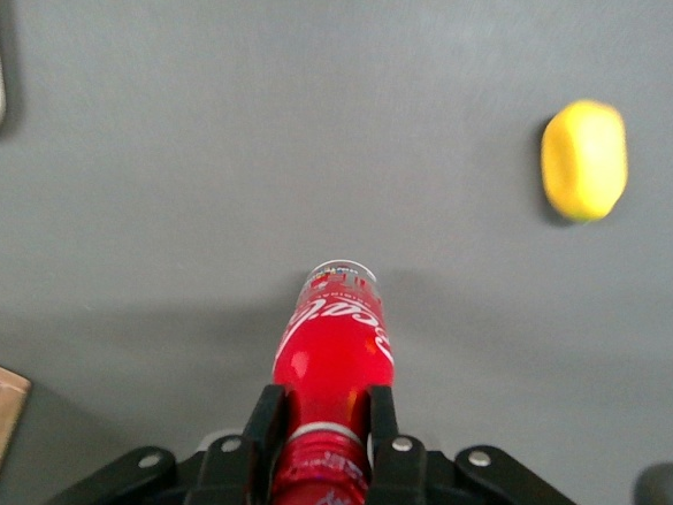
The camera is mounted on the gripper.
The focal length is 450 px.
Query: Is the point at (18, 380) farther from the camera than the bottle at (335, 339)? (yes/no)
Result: Yes.
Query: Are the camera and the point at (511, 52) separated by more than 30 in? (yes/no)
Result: No.
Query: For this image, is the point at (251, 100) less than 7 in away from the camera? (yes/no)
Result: No.
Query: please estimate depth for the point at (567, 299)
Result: 14.1 in.
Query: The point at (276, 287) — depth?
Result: 14.1 in.
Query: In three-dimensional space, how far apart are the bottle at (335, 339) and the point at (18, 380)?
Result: 13.1 in.
